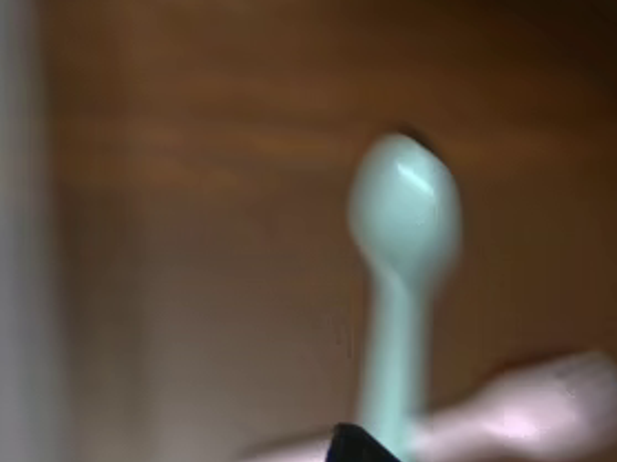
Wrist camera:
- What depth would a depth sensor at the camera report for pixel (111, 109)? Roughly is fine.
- Looks like 303 mm.
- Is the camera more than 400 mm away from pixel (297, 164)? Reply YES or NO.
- NO
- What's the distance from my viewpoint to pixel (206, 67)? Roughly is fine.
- Looks like 306 mm.
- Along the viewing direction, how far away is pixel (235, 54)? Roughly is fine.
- The depth is 308 mm.
